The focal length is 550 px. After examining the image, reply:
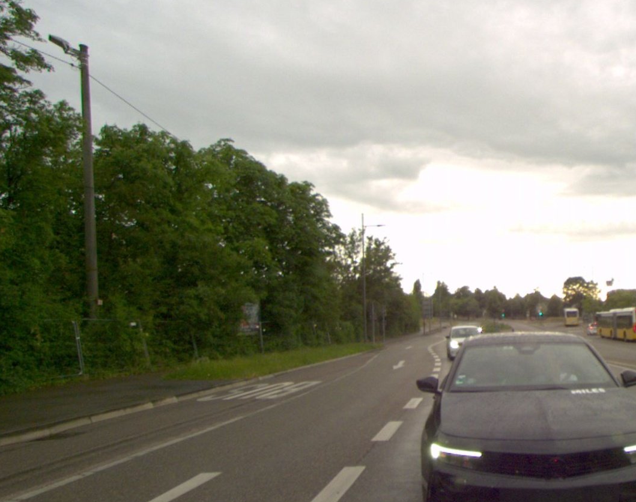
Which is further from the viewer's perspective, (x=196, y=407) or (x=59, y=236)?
(x=59, y=236)

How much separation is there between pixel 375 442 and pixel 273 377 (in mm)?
13085

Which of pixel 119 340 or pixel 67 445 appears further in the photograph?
pixel 119 340

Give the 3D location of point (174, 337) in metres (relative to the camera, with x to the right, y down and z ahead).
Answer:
(-5.52, 3.80, 25.77)

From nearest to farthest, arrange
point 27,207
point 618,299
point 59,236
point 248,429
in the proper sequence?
1. point 248,429
2. point 27,207
3. point 59,236
4. point 618,299

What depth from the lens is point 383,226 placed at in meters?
43.3

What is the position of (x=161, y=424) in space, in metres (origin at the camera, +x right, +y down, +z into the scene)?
(-2.84, 3.48, 11.83)

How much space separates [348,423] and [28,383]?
11455mm

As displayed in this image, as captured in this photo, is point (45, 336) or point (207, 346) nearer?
point (45, 336)

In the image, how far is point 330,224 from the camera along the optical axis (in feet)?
144

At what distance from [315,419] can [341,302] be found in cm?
3783

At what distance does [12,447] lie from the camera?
10.5 meters

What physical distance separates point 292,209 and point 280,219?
106 centimetres

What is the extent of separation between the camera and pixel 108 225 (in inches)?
1009

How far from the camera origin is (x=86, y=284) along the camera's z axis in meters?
26.9

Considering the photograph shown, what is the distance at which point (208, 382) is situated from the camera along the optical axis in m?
18.9

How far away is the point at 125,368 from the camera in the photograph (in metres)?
22.3

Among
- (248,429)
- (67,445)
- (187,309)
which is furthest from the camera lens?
(187,309)

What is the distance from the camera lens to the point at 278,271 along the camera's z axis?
4218 cm

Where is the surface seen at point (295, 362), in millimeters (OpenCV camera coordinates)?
(-689, 4748, 24074)

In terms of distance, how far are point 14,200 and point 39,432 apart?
37.0 feet

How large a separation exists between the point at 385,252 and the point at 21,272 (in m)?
43.0

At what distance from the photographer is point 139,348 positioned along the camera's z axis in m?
22.8
